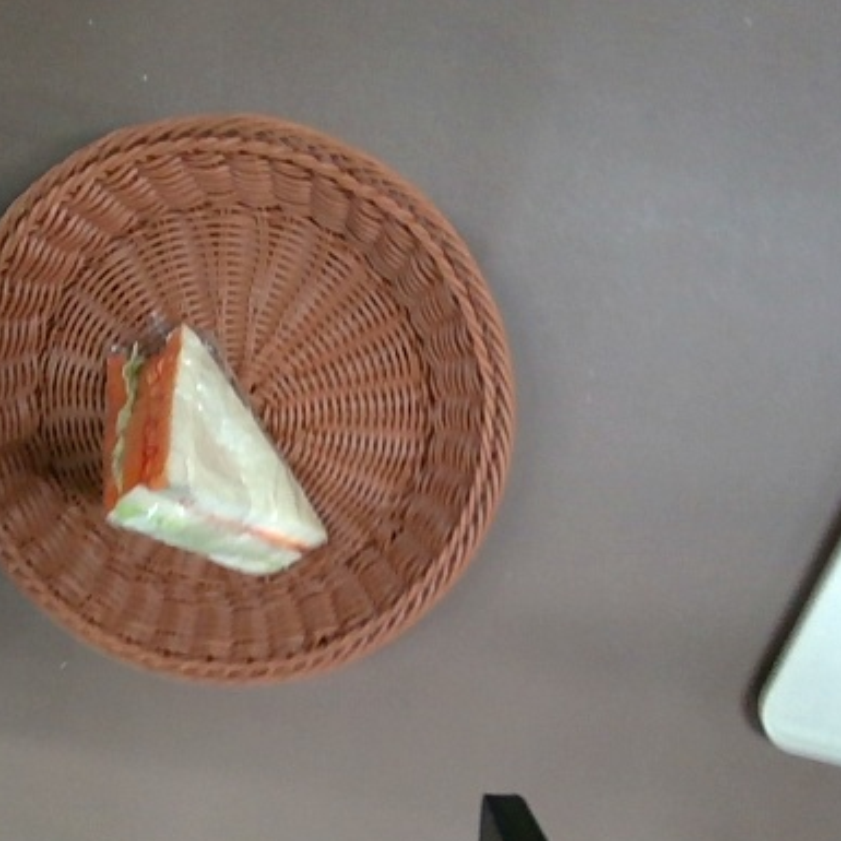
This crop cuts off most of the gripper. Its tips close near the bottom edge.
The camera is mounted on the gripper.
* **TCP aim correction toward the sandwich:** left 3 cm, then up 5 cm
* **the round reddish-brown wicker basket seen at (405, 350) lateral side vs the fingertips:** right
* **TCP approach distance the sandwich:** 23 cm
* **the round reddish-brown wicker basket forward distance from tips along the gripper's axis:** 31 cm
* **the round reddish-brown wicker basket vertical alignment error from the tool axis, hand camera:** up 10 cm
